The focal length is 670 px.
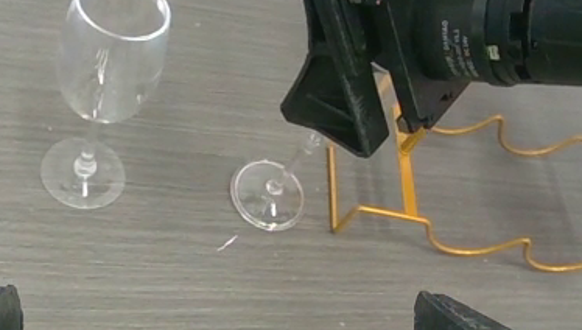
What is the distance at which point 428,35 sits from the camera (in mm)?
321

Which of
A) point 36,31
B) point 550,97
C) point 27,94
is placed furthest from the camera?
point 550,97

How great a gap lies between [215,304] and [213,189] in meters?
0.109

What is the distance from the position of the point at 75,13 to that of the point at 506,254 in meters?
0.466

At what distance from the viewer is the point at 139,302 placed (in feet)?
1.601

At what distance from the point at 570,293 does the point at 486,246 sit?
3.72 inches

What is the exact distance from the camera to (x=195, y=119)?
2.025ft

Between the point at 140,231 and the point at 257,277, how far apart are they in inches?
4.00

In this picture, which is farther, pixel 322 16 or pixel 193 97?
pixel 193 97

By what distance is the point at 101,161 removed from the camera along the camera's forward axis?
0.549 metres

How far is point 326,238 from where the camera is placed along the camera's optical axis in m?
0.593

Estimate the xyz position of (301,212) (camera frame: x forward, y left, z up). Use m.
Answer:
(0.600, -0.007, -0.043)

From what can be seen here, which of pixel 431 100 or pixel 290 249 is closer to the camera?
pixel 431 100

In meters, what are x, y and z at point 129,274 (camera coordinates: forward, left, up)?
(0.499, 0.123, -0.084)

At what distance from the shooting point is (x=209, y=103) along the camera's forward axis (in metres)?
0.636

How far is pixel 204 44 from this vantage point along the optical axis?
68.3 cm

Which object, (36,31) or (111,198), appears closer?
(111,198)

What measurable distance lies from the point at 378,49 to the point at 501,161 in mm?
451

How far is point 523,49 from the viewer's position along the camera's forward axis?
295 mm

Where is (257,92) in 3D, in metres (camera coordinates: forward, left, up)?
(0.668, 0.035, 0.070)

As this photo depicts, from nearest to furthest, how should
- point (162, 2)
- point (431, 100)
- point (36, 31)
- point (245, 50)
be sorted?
point (431, 100) → point (162, 2) → point (36, 31) → point (245, 50)

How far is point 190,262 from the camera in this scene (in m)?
0.525

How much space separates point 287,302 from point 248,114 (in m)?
0.196
